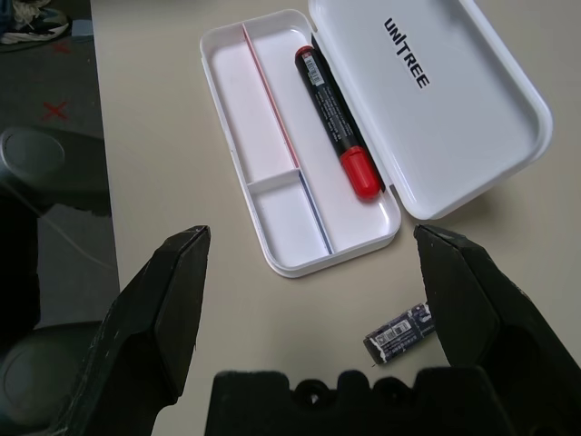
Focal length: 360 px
The actual distance between pixel (546, 39) and pixel (538, 301) is close to 20.5 centimeters.
The range from the camera to pixel (429, 84) is 20.1 centimeters.
The range from the camera to pixel (500, 139) is 17.1 centimeters.
The distance from the camera to pixel (160, 178) is 24.6 centimeters.
As far as I can tell, pixel (538, 301) is 21.1 centimeters from the camera.
In the real scene, pixel (222, 162) and pixel (500, 139) are separated by 16.7 centimeters, point to point.
